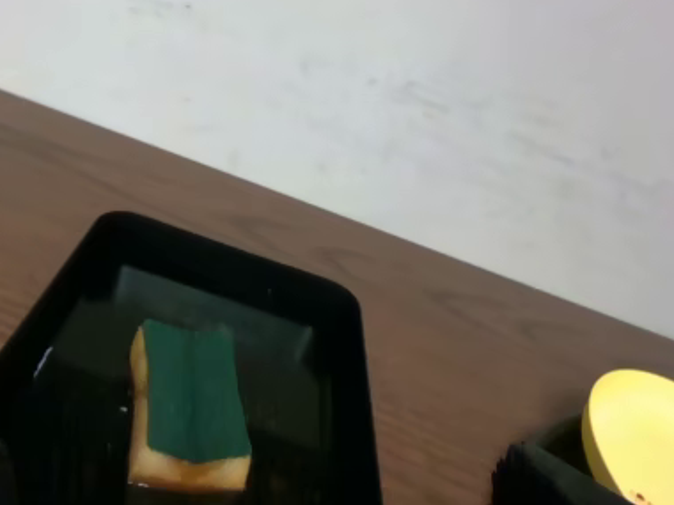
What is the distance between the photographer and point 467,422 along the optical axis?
409 mm

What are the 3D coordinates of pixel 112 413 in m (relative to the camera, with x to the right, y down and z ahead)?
(-0.117, 0.085, 0.286)

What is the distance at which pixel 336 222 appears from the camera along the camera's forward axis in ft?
2.004

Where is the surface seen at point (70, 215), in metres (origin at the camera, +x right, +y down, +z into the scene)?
(-0.207, -0.029, 0.424)

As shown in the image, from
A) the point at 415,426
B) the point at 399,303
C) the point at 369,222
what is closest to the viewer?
the point at 415,426

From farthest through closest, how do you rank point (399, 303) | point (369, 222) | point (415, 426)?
1. point (369, 222)
2. point (399, 303)
3. point (415, 426)

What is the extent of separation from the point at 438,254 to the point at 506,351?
15.7 cm

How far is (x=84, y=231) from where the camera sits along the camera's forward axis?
41.4cm

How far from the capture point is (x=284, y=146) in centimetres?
59.4

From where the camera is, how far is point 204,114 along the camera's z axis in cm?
57.8

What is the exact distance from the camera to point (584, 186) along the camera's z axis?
616 millimetres

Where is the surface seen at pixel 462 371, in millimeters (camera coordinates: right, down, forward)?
(95, 93, 465)

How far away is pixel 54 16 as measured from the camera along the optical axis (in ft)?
1.740

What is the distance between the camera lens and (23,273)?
347 mm

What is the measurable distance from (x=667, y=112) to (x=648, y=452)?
1.047ft

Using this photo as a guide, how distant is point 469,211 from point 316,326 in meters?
0.278

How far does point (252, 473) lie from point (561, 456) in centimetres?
22.6

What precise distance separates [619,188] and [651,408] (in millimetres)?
240

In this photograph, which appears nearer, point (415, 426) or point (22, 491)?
point (22, 491)

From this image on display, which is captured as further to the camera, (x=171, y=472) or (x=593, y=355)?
(x=593, y=355)

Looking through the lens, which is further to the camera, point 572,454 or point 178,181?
point 178,181

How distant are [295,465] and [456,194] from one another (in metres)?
0.384

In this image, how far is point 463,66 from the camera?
558 millimetres
